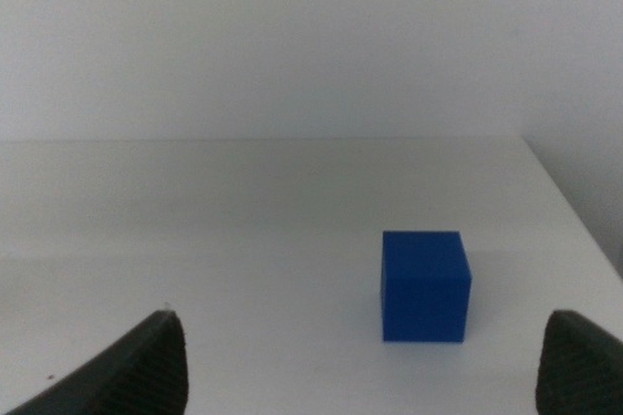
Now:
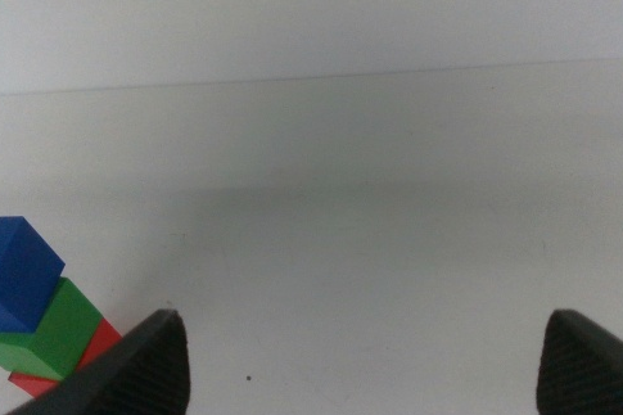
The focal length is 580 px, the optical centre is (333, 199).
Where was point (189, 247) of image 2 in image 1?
[1, 265]
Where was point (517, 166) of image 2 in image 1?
[373, 211]
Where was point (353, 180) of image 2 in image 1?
[207, 216]
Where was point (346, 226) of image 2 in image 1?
[192, 251]
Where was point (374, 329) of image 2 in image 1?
[209, 336]
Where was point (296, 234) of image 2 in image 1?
[133, 256]
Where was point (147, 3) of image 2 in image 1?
[14, 50]
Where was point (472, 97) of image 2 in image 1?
[333, 164]
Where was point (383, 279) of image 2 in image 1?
[226, 294]
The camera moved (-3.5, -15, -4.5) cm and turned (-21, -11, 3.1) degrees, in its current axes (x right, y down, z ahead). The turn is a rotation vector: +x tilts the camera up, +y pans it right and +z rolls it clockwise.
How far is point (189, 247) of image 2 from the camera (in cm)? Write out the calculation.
Same point in image 1: (1, 265)
Lens distortion: small
Without the rotation = (1, 265) rotated by (21, 11, -3.1) degrees = (130, 66)
Parallax in y = 66 − 247 = -181 px
Pixels from centre = 66 − 199 = -133 px
Depth = (focal length × move down − pixels from centre × move ahead) ÷ parallax = (580 × (-15) − (-133) × (-4.5)) ÷ (-181) = (-8700 − 598.5) ÷ (-181) = -9298.5 ÷ (-181) = 51.4 cm
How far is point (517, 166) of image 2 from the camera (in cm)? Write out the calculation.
Same point in image 1: (373, 211)
Lens distortion: small
Without the rotation = (373, 211) rotated by (21, 11, -3.1) degrees = (490, -20)
Parallax in y = -20 − 166 = -186 px
Pixels from centre = -20 − 199 = -219 px
Depth = (focal length × move down − pixels from centre × move ahead) ÷ parallax = (580 × (-15) − (-219) × (-4.5)) ÷ (-186) = (-8700 − 985.5) ÷ (-186) = -9685.5 ÷ (-186) = 52.1 cm
